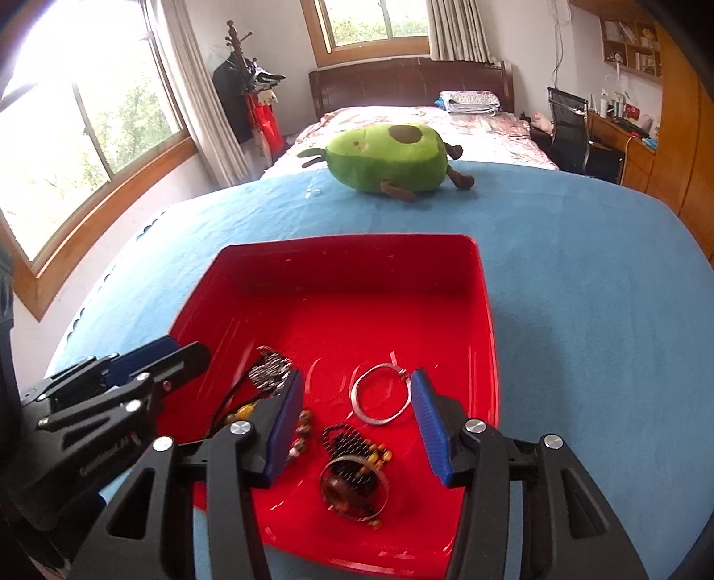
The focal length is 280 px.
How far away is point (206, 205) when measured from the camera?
1.819 feet

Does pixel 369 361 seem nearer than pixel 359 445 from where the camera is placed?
No

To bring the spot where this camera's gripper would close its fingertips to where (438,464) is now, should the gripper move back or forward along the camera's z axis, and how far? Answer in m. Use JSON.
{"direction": "back", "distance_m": 0.061}

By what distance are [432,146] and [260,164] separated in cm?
212.2

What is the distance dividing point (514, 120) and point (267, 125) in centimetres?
193.2

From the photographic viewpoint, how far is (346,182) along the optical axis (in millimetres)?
392

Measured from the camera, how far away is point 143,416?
72 mm

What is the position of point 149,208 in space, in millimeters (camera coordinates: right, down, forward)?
(-1204, -560, 1184)

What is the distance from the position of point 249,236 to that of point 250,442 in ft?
1.254

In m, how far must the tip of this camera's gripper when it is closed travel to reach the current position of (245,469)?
0.075

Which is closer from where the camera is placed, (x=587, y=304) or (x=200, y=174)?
(x=587, y=304)

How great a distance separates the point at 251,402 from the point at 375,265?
0.543 feet

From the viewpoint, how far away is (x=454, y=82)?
165.3 cm

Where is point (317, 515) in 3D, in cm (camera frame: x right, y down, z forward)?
(-2.8, 14.9, 15.0)

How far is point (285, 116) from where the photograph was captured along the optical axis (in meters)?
2.139

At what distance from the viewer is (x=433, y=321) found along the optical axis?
23.9 cm

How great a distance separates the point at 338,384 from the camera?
0.217m

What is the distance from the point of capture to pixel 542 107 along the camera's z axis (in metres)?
1.568

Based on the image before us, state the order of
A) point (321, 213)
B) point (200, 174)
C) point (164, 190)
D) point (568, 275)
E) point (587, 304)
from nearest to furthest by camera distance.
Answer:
point (587, 304)
point (568, 275)
point (321, 213)
point (164, 190)
point (200, 174)

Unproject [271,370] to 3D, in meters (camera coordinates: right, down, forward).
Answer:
(-0.074, 0.058, 0.226)

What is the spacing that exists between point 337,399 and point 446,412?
0.141m

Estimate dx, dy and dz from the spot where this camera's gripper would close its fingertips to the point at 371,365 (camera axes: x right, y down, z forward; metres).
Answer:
(0.011, 0.014, 0.094)

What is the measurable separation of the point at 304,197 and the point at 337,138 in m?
0.123

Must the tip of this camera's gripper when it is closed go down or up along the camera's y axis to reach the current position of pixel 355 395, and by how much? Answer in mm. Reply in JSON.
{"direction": "down", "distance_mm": 34}

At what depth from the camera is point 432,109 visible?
1.676 m

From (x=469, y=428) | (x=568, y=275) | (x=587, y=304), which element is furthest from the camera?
(x=568, y=275)

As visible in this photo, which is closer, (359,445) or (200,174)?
(359,445)
